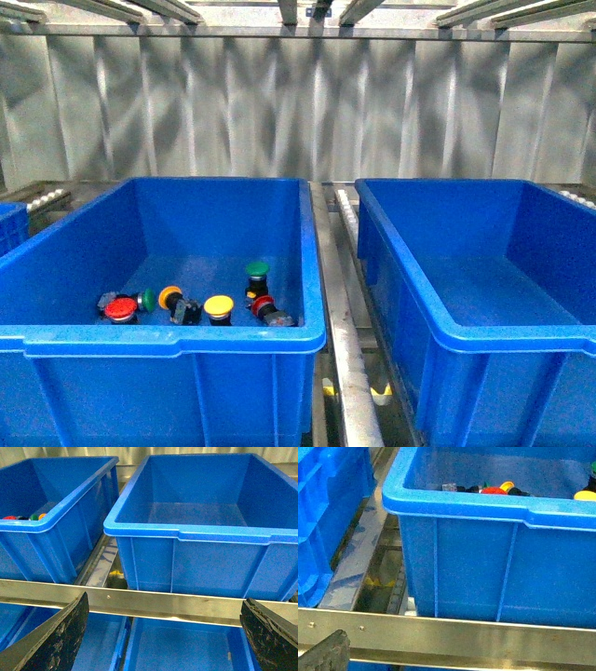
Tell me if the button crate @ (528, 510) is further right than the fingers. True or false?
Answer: True.
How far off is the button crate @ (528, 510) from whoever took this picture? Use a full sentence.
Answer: The photo places the button crate @ (528, 510) at a depth of 26.9 cm.
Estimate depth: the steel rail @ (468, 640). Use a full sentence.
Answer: In this image, the depth of the steel rail @ (468, 640) is roughly 35.1 cm.
